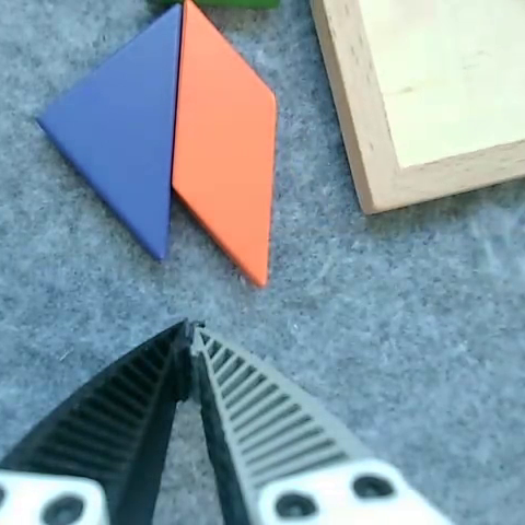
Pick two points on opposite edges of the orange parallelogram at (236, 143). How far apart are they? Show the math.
Actual size ≈ 2.4 cm
Edge pixels: (175, 140), (274, 146)
Size in the image = √((274 − 175)² + (146 − 140)²) = 99 px
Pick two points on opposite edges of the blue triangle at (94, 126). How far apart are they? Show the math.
Actual size ≈ 3.2 cm
Edge pixels: (39, 123), (173, 132)
Size in the image = √((173 − 39)² + (132 − 123)²) = 134 px
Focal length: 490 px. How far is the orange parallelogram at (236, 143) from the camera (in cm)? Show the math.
Distance from the camera = focal length × actual size ÷ size in the image = 490 × 2.4 ÷ 99 = 11.9 cm
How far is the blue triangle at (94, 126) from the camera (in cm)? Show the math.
Distance from the camera = focal length × actual size ÷ size in the image = 490 × 3.2 ÷ 134 = 11.7 cm
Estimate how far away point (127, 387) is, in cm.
10.1
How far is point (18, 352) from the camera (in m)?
0.125
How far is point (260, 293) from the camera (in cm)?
13.0
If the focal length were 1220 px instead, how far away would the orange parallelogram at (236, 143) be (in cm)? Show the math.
Distance from the camera = focal length × actual size ÷ size in the image = 1220 × 2.4 ÷ 99 = 29.6 cm
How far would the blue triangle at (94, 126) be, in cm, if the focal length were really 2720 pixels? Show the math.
Distance from the camera = focal length × actual size ÷ size in the image = 2720 × 3.2 ÷ 134 = 65.0 cm
